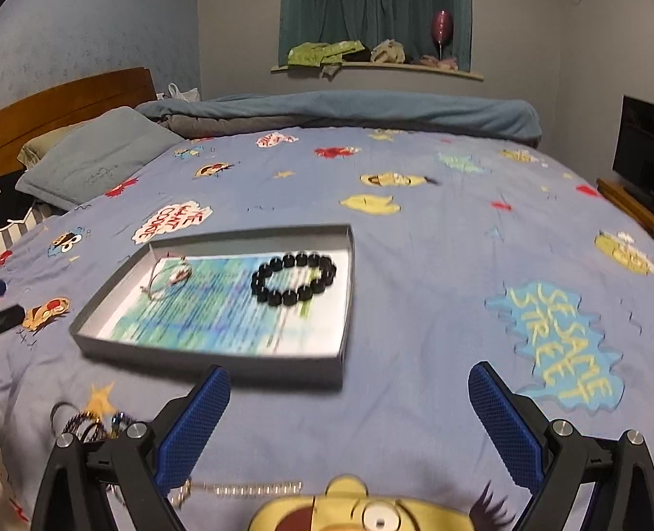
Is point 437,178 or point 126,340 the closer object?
point 126,340

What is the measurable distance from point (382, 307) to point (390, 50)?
245.4cm

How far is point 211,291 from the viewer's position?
0.316 meters

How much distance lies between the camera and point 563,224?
0.387 metres

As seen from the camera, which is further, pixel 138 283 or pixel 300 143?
pixel 300 143

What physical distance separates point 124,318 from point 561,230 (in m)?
0.635

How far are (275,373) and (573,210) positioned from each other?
61.4 cm

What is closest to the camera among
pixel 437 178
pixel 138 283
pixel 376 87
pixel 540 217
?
pixel 138 283

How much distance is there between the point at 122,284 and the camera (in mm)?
322

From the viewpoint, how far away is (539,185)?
1.791ft

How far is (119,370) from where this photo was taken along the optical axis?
22.2 centimetres

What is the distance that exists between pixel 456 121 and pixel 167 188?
102.2cm

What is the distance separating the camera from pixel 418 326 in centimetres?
24.4

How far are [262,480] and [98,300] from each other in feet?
0.937

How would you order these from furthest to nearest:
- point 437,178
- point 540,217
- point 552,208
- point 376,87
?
point 376,87 → point 437,178 → point 552,208 → point 540,217

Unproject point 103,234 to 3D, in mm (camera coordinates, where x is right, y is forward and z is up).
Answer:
(-471, 492, 74)

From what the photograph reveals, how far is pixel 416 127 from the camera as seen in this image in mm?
1042

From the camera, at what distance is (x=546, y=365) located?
0.191 metres

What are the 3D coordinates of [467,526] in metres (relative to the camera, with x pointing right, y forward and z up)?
(0.080, 0.108, -0.152)

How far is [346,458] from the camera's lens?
0.503 feet

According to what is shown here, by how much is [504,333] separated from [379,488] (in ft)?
0.563

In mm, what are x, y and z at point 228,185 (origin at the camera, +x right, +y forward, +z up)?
(-221, 626, 181)

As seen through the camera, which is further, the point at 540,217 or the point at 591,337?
the point at 540,217
